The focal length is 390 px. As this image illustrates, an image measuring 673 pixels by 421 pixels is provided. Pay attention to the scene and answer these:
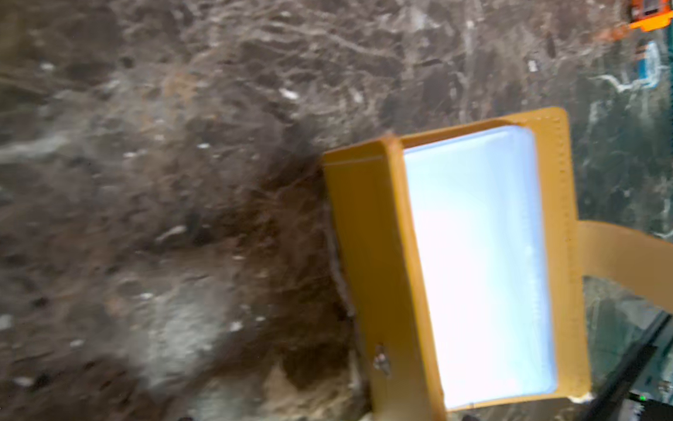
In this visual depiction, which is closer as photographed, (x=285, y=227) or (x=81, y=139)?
(x=81, y=139)

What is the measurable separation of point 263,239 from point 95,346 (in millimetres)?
53

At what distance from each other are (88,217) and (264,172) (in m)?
0.052

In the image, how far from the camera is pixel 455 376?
14.8cm

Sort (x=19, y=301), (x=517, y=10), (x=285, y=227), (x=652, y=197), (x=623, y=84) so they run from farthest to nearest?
(x=652, y=197)
(x=623, y=84)
(x=517, y=10)
(x=285, y=227)
(x=19, y=301)

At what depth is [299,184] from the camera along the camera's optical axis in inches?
5.38

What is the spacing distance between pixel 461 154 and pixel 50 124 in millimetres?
119

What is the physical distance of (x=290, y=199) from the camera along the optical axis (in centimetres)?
13.4

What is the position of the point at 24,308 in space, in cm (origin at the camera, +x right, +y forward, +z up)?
(-7.2, 8.9, -2.1)

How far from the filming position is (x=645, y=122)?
0.388 metres

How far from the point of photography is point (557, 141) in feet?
0.462

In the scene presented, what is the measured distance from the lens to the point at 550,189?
0.467ft

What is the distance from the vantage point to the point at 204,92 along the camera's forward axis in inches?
4.55

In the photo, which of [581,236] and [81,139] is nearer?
[81,139]

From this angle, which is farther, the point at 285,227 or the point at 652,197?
the point at 652,197

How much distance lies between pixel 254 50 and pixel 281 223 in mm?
53

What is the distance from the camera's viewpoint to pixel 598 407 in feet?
0.998

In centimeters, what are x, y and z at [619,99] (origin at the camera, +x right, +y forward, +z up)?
(24.0, 34.4, 8.8)

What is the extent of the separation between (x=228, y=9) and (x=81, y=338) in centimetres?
9.6

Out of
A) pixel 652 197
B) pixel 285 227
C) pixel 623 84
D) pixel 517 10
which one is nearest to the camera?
pixel 285 227

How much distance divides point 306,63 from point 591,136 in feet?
0.859

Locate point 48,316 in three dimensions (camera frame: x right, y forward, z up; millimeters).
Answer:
(-69, 91, -24)

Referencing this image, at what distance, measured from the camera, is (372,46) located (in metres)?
0.159
